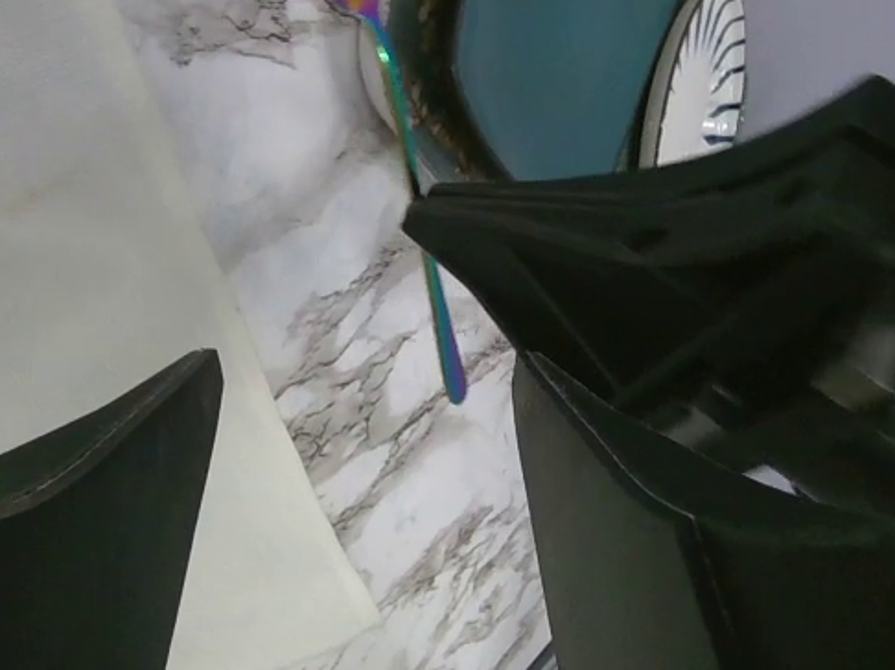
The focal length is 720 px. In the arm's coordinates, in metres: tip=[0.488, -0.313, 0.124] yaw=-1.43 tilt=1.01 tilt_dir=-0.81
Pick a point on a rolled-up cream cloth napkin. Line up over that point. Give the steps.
Rolled-up cream cloth napkin: pixel (8, 265)
Spot straight below the gripper: (106, 271)
Error right in the image: about -0.026 m
Error up in the image: about 0.009 m
Image right, in the arm's axes = (cos(yaw), sin(yaw)) = (cos(-1.43), sin(-1.43)) = (0.140, -0.990)
Image up, in the arm's axes = (-sin(yaw), cos(yaw)) = (0.990, 0.140)
Move = error right * image right + error up * image up = -0.026 * (0.140, -0.990) + 0.009 * (0.990, 0.140) = (0.005, 0.027) m
Goal = tip + move = (0.488, -0.313) + (0.005, 0.027) = (0.493, -0.286) m
Distance to move = sqrt(0.005^2 + 0.027^2) = 0.027 m
Lined up before the move (within 0.02 m)? 0.027 >= 0.02, so no
